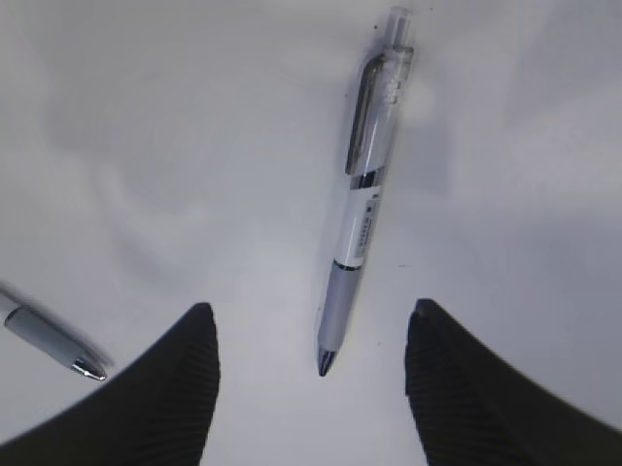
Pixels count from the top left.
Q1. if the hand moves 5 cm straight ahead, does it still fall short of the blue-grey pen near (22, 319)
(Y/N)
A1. Y

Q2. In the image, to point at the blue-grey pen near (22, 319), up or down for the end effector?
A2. I'd say down.

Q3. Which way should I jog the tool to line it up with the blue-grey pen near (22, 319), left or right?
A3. That's left.

